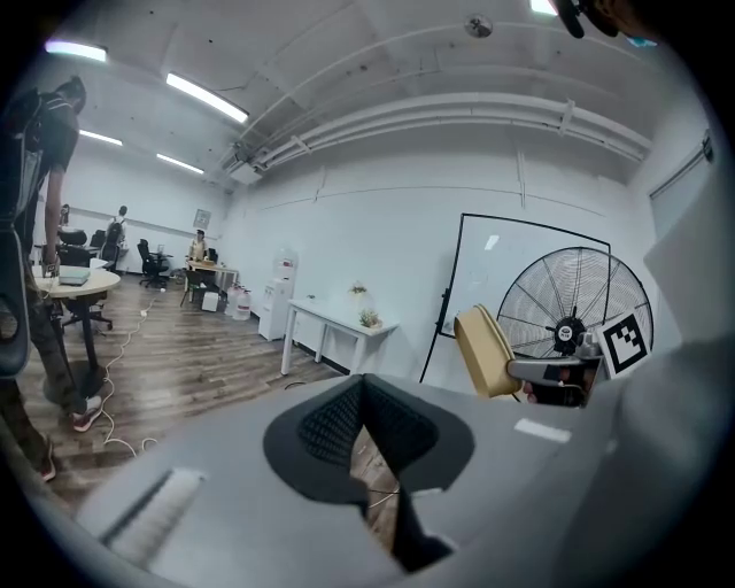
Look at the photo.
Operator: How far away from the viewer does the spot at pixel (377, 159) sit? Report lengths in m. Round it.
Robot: The depth is 1.9 metres.
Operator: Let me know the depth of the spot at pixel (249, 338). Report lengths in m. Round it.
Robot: It's about 2.1 metres away.
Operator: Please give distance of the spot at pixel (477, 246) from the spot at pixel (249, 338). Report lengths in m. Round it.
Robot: approx 2.8 metres
